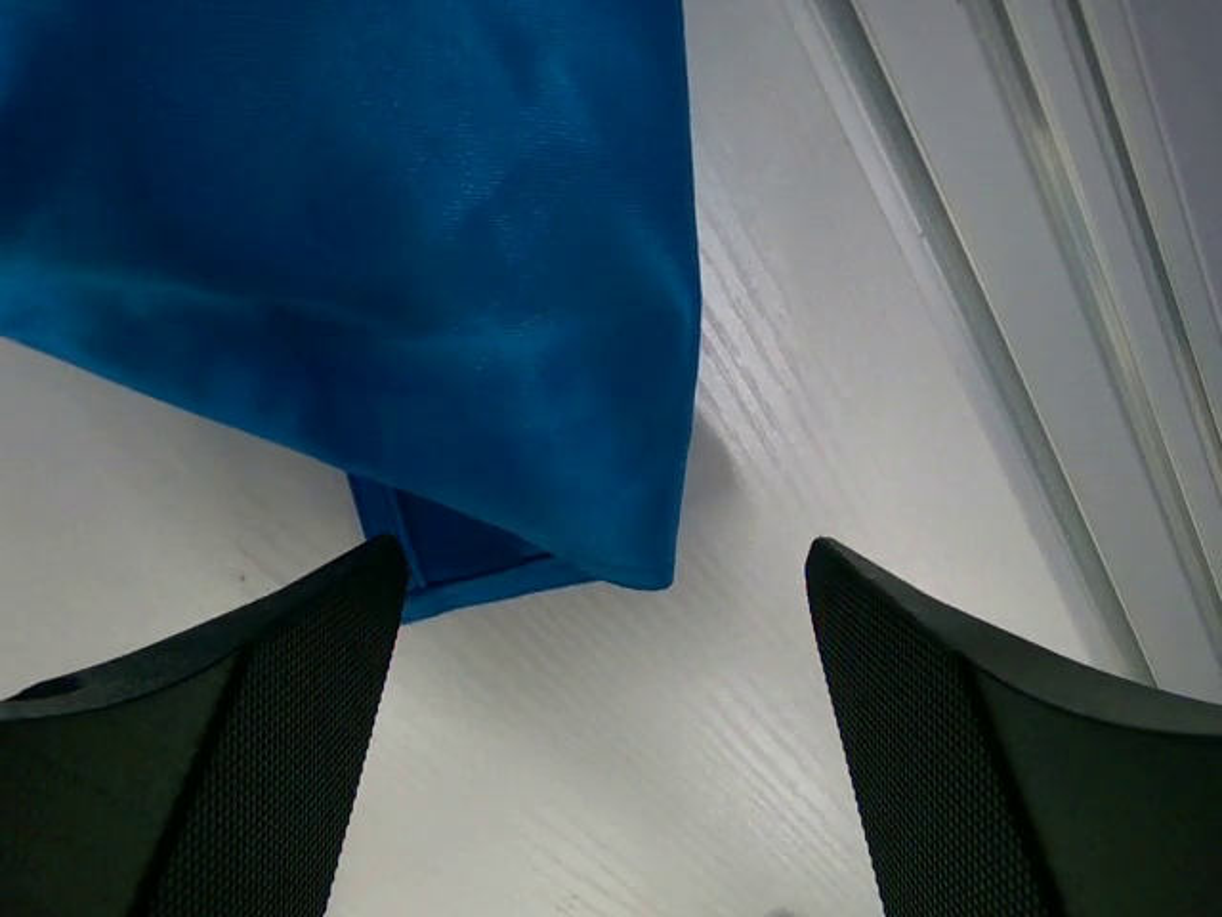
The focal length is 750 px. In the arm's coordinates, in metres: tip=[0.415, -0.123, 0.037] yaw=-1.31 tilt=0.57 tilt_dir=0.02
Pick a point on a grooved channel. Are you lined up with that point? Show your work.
Grooved channel: pixel (1012, 249)
Going straight down, the gripper lands at: (589, 516)
Error right in the picture: about 0.097 m
Error up in the picture: about 0.057 m
Picture right, in the arm's axes = (cos(yaw), sin(yaw)) = (cos(-1.31), sin(-1.31)) = (0.258, -0.966)
Picture up, in the arm's axes = (-sin(yaw), cos(yaw)) = (0.966, 0.258)
Move = error right * picture right + error up * picture up = 0.097 * (0.258, -0.966) + 0.057 * (0.966, 0.258) = (0.080, -0.079) m
Target = tip + move = (0.415, -0.123) + (0.080, -0.079) = (0.495, -0.202) m
Length of the move = sqrt(0.080^2 + (-0.079)^2) = 0.112 m
Lined up (within 0.02 m)? 0.112 >= 0.02, so no
